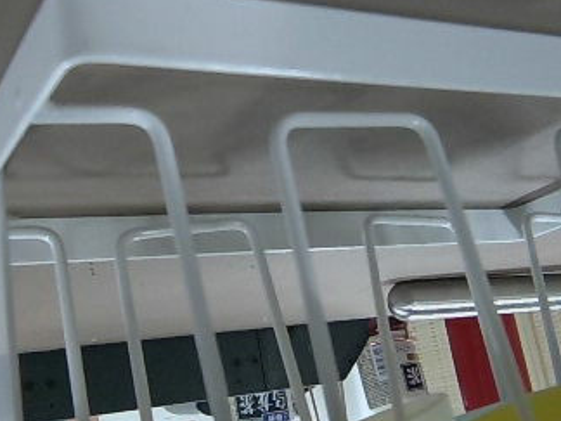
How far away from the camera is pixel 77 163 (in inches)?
7.83

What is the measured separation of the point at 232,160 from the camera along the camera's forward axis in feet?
0.716

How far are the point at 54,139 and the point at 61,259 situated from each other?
5.8 centimetres

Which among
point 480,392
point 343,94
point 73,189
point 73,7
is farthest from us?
point 480,392

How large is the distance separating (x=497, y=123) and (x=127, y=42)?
133 mm

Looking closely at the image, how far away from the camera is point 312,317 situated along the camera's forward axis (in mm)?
159

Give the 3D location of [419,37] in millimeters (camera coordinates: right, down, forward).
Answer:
(26, -32, 152)

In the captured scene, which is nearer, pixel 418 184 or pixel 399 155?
pixel 399 155

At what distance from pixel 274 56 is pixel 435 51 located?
0.036 m

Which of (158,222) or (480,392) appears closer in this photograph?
(158,222)

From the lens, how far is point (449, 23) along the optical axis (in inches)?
6.21

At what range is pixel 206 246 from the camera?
26.6cm

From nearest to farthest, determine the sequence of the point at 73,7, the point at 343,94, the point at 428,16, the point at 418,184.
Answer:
the point at 73,7 < the point at 428,16 < the point at 343,94 < the point at 418,184

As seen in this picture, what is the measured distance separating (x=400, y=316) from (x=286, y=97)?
1.102 ft

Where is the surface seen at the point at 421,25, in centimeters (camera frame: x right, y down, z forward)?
(2.7, -3.5, 15.3)

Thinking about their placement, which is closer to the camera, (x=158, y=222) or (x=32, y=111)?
(x=32, y=111)

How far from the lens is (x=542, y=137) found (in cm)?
24.6

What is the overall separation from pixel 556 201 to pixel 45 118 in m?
0.233

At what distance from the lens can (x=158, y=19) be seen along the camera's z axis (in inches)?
4.89

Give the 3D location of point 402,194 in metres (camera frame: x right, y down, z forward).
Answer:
(0.043, -0.006, 0.285)

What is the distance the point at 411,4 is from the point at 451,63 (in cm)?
1.4

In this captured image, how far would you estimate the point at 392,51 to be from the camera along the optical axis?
14.8cm

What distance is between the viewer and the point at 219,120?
0.188m
